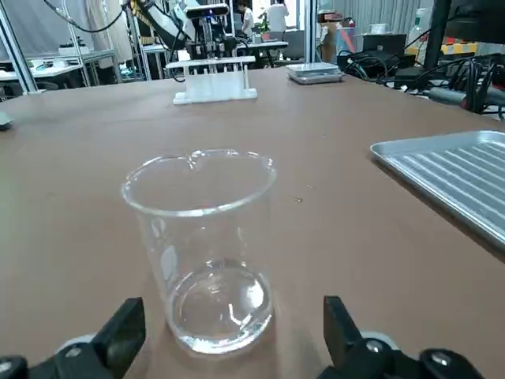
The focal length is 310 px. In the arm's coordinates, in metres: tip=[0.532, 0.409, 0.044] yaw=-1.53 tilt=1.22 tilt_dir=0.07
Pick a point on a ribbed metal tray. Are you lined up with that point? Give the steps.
Ribbed metal tray: at (458, 169)
Spot straight below the gripper: (243, 350)
Gap right in the image ≈ 0.244 m
Gap up in the image ≈ 0.212 m
Image right, in the arm's axes = (cos(yaw), sin(yaw)) = (cos(-1.53), sin(-1.53)) = (0.041, -0.999)
Image up, in the arm's axes = (-sin(yaw), cos(yaw)) = (0.999, 0.041)
Move = gap right × image right + gap up × image up = 0.244 × (0.041, -0.999) + 0.212 × (0.999, 0.041) = (0.222, -0.235) m
New position = tip + move = (0.532, 0.409) + (0.222, -0.235) = (0.754, 0.174) m
Distance to move = √(0.222² + (-0.235)²) = 0.323 m
Lined up (within 0.02 m)? 0.323 ≥ 0.02, so no
